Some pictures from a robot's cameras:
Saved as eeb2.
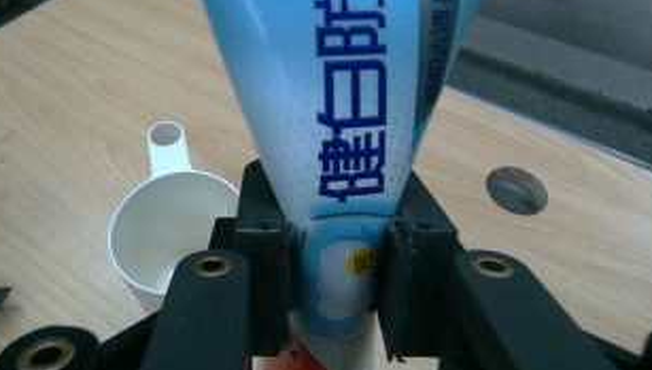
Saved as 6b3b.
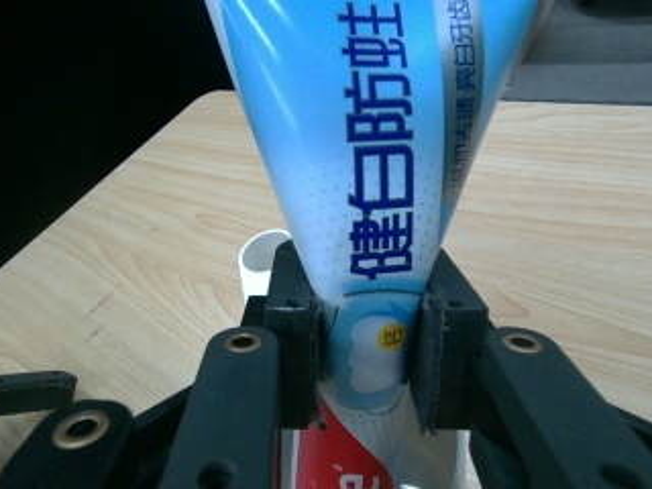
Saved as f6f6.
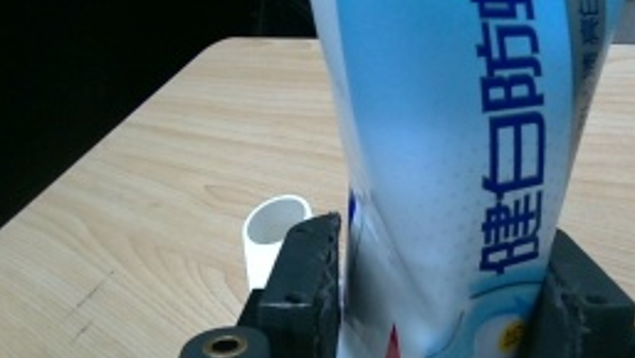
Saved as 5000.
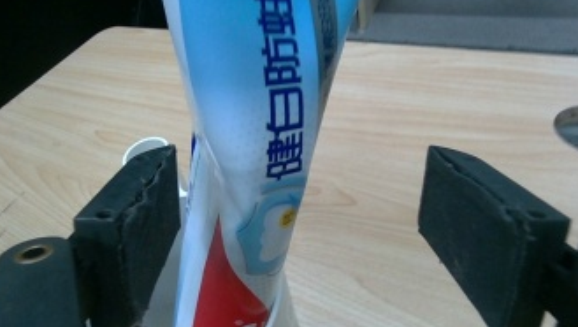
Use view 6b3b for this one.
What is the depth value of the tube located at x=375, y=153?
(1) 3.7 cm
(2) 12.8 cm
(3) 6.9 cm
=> (3)
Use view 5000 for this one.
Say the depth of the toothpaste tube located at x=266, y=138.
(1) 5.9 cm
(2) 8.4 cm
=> (2)
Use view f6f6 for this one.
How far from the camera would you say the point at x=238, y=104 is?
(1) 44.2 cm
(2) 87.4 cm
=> (1)
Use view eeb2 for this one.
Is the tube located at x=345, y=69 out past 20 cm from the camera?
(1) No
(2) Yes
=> (1)
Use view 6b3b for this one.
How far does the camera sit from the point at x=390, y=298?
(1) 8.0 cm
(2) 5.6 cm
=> (1)
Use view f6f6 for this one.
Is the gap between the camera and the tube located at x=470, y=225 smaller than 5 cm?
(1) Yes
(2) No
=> (2)
